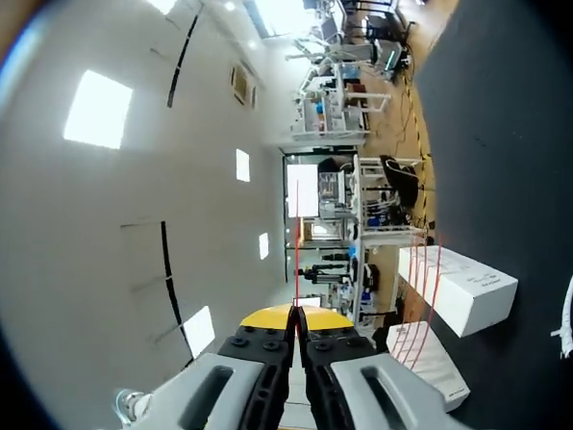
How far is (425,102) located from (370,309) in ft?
13.682

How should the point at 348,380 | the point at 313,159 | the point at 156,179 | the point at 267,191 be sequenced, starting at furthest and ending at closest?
the point at 313,159 → the point at 267,191 → the point at 156,179 → the point at 348,380

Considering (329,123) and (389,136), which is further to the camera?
(329,123)

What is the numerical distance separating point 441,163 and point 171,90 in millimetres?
2499

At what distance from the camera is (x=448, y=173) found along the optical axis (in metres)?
0.337

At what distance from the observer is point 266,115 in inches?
182.13

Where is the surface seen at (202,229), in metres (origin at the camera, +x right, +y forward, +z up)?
(-1.118, 2.527, -0.187)

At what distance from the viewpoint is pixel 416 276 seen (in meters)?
0.309

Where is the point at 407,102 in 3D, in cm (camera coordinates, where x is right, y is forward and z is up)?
(139.6, 180.3, 134.0)

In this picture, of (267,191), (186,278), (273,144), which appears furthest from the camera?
(267,191)

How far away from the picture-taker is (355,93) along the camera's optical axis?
2.332m

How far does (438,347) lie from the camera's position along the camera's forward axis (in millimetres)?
283

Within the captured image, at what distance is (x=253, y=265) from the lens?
4210mm

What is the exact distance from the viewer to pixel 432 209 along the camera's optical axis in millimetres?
1578

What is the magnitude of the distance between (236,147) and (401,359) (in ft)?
12.251

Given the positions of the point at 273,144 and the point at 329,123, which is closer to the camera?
the point at 329,123

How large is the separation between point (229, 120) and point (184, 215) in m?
1.919

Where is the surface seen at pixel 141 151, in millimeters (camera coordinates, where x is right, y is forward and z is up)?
(-1359, 1472, 592)

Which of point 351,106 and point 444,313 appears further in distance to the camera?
point 351,106

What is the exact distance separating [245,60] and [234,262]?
413.4 cm

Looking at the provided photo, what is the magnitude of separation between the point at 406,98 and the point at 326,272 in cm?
369.8

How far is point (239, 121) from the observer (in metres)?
3.544

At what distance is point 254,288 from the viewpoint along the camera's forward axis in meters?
4.178
